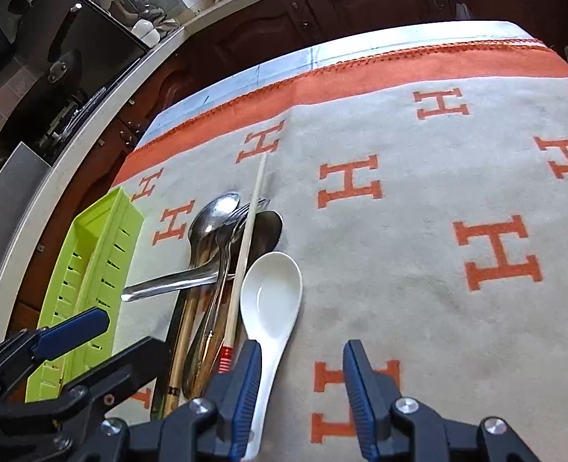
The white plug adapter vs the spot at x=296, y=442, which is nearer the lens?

no white plug adapter in this image

